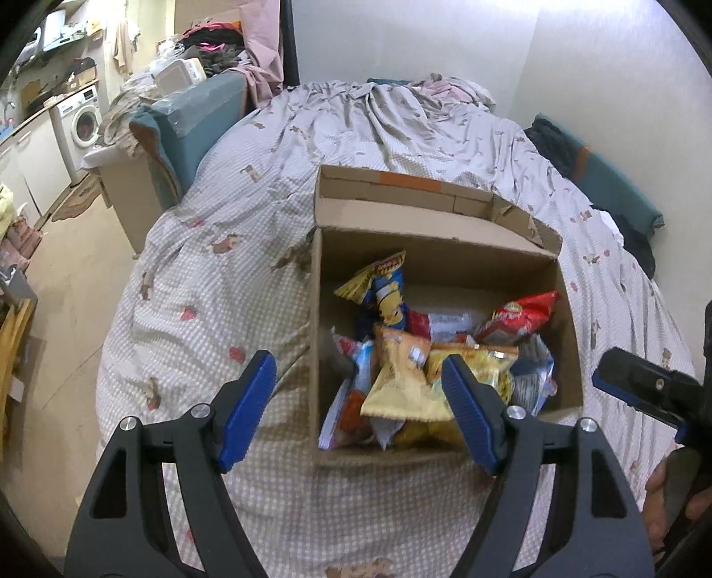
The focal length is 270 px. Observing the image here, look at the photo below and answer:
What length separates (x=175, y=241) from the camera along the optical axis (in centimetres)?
35.3

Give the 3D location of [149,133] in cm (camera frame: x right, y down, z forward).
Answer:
(-30.3, -22.6, 26.7)

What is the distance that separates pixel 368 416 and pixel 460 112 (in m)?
1.267

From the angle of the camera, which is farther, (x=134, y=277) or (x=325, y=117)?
(x=325, y=117)

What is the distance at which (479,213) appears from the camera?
0.409 meters

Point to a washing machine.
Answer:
(81,122)

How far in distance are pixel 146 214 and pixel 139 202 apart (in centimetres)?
4.6

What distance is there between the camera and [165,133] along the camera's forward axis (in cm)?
29.0

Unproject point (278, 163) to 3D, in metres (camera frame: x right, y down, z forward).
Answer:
(-0.161, -0.260, 0.513)

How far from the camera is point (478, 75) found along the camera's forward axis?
3.676 feet

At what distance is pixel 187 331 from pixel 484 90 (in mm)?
1763

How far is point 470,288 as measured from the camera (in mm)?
338

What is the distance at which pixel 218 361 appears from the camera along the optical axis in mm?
264

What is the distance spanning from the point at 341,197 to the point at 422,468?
0.353 meters

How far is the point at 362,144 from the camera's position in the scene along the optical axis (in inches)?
26.23

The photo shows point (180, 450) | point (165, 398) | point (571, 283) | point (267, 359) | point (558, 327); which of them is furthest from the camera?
point (571, 283)

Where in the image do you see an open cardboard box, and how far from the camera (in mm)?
(449, 242), 239 mm

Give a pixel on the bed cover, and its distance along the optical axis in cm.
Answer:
[213, 284], 32.0 cm

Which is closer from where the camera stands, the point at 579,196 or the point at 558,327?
the point at 558,327

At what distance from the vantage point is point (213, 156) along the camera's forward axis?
1.381ft
